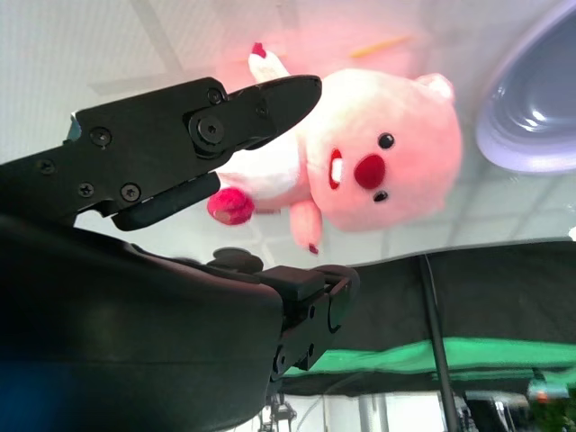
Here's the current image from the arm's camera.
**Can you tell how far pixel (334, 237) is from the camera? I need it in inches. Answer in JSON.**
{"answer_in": 19.5}

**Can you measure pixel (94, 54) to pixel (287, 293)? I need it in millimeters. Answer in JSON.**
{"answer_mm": 223}

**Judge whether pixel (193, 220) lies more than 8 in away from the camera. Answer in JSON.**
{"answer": true}

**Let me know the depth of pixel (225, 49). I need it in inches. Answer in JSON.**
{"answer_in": 9.4}

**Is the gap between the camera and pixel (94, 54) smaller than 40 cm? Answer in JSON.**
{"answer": true}

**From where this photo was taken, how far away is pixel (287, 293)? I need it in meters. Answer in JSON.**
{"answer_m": 0.112}

